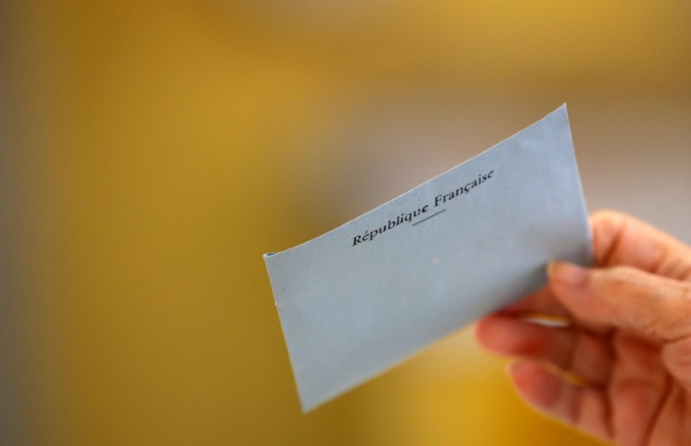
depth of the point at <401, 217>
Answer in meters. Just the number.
0.258

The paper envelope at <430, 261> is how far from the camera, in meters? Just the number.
0.278

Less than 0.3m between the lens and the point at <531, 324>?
No

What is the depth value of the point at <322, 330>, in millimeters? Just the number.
274

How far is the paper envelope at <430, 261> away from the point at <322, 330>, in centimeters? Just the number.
5.1

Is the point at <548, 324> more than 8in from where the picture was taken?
Yes

